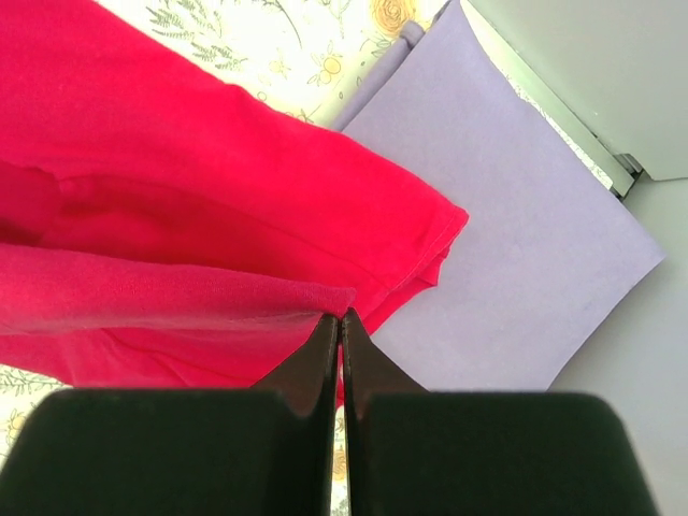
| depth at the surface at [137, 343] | 26.9 centimeters |
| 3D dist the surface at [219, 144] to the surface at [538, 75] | 29.0 centimeters |
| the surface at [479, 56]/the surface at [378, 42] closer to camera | the surface at [479, 56] |
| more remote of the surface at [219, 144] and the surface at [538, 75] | the surface at [538, 75] |
